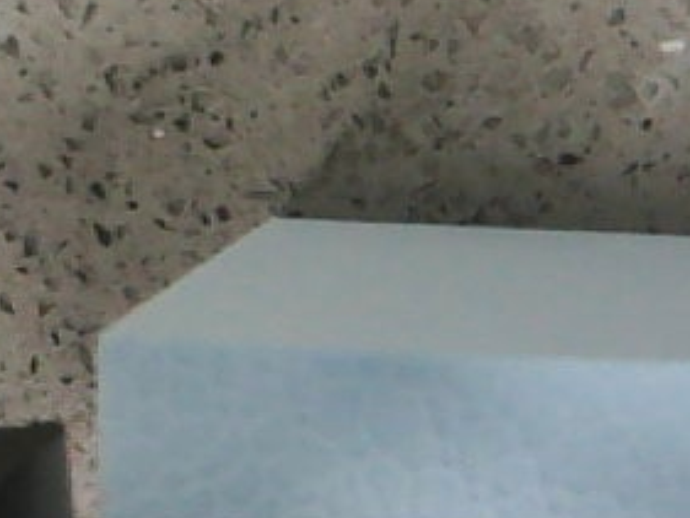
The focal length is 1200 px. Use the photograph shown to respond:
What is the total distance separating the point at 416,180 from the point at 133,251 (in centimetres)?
4.0

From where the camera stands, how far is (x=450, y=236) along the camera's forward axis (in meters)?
0.152

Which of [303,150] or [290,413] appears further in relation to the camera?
[303,150]

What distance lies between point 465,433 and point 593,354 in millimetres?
12

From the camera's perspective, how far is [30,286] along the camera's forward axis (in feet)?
0.566

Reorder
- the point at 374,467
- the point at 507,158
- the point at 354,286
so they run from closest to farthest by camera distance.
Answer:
1. the point at 374,467
2. the point at 354,286
3. the point at 507,158

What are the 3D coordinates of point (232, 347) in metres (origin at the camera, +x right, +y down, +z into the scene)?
(-0.009, 0.007, 0.103)

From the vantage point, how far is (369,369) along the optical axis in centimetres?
10.1

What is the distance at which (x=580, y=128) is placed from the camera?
15.4 centimetres

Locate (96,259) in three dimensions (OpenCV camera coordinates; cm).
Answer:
(-3.4, 0.0, 17.0)

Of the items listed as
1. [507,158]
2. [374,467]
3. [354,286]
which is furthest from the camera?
[507,158]

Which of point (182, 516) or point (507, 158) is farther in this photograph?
point (507, 158)

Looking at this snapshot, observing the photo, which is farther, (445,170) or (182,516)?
(445,170)

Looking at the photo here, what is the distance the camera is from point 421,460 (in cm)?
10.1

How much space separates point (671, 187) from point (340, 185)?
0.044 m

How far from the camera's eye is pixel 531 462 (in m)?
0.099

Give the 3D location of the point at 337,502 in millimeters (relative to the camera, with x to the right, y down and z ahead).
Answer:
(-1, 20, 103)

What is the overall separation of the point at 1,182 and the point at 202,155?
0.028 metres

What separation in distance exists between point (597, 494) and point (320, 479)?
2.3 centimetres

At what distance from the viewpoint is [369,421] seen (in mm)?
101

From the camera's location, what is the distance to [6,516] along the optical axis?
0.092m

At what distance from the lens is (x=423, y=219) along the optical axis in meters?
0.160
